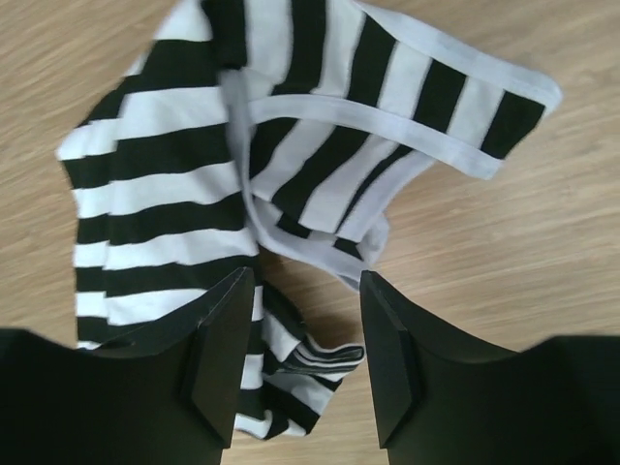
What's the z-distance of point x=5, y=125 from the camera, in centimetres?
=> 26.0 centimetres
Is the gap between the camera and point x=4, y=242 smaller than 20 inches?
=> Yes
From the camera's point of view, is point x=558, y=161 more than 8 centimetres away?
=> Yes
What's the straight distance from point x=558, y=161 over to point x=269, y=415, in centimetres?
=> 21.0 centimetres
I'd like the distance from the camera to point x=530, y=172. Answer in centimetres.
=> 19.7 centimetres
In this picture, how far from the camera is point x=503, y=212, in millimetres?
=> 207 millimetres
